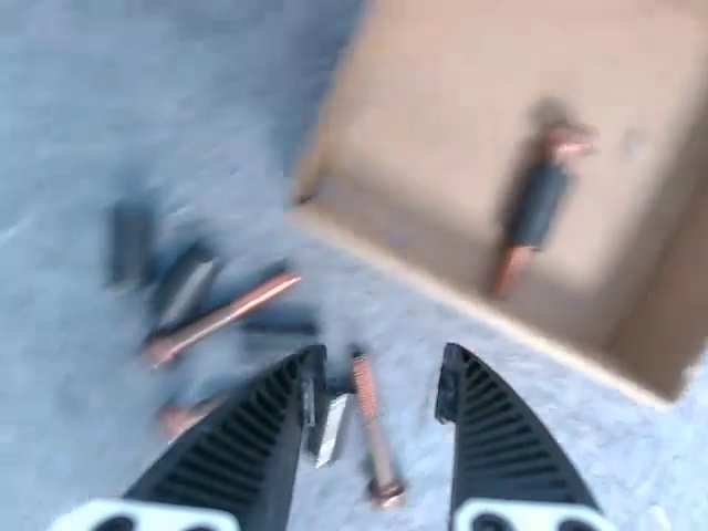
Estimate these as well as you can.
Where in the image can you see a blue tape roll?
I can't answer that: there isn't a blue tape roll in the photo.

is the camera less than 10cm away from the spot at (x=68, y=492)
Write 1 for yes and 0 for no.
0

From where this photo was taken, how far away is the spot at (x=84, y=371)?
22cm.

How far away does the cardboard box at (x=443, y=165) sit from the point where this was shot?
21cm.

